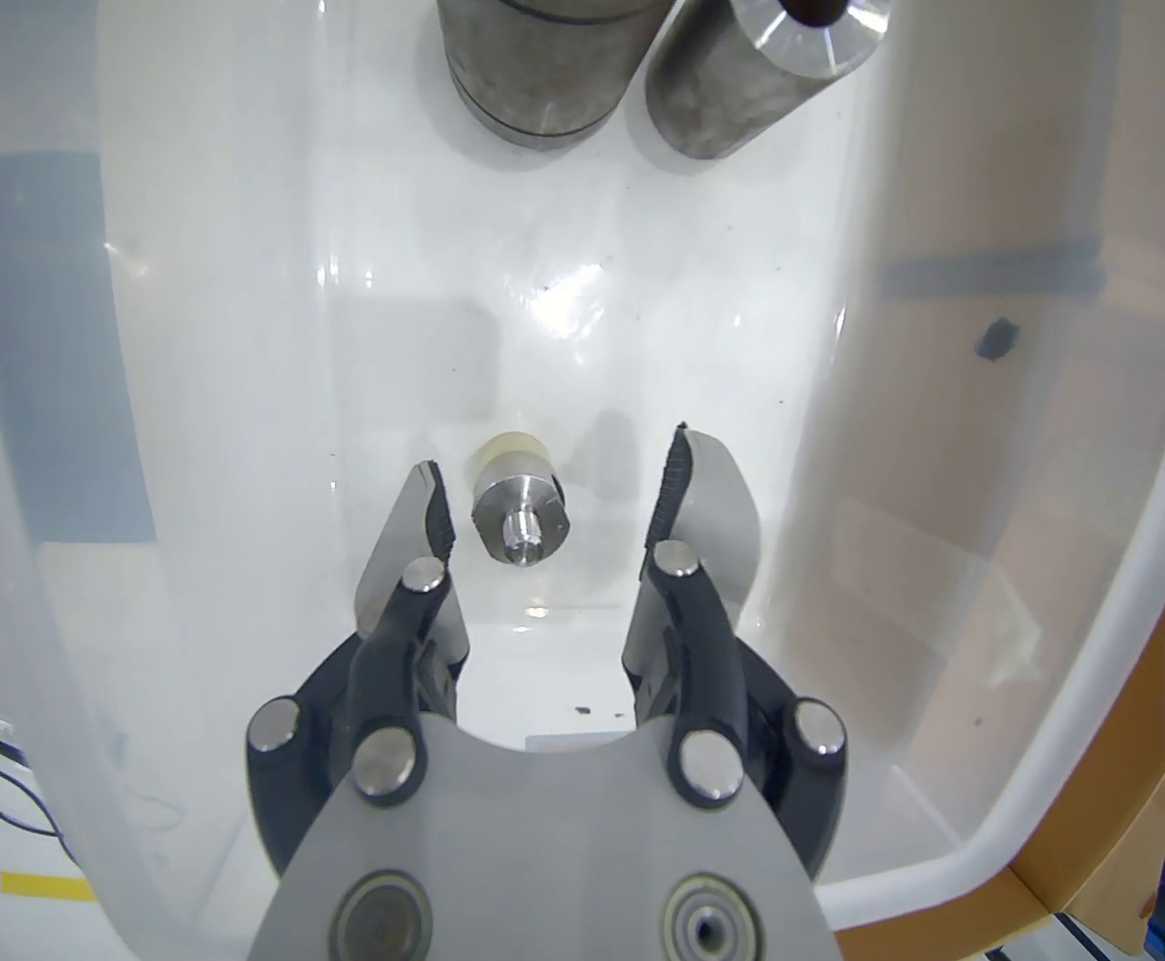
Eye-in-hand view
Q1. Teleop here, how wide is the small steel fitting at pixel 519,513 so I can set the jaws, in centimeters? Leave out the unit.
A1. 2.4

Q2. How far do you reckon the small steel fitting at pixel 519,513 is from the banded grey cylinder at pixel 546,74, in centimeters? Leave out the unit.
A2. 9.5

